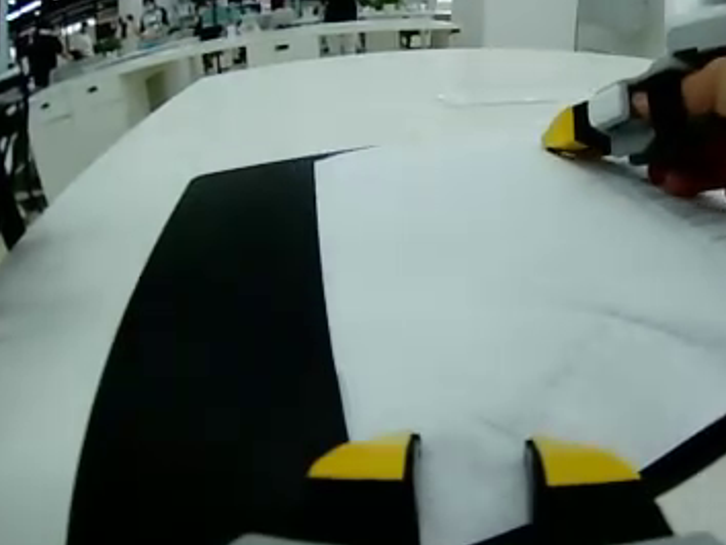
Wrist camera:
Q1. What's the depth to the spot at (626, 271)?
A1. about 170 mm

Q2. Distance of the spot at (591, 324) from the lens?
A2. about 150 mm

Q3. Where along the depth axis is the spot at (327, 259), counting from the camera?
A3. about 220 mm

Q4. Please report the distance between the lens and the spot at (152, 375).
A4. about 166 mm

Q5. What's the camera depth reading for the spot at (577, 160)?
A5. about 278 mm

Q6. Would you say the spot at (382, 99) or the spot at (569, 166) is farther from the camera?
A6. the spot at (382, 99)

